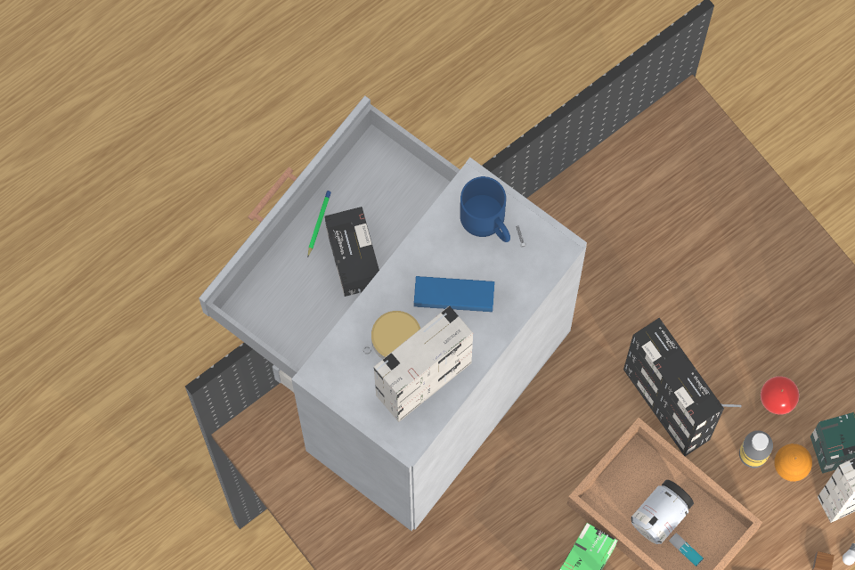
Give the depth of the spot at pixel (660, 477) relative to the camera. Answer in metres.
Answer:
About 5.29 metres.
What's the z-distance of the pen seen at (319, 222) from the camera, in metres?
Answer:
About 4.93 metres.
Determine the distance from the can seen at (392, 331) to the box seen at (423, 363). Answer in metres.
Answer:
About 0.21 metres.
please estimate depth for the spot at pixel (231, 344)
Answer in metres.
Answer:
About 6.34 metres.
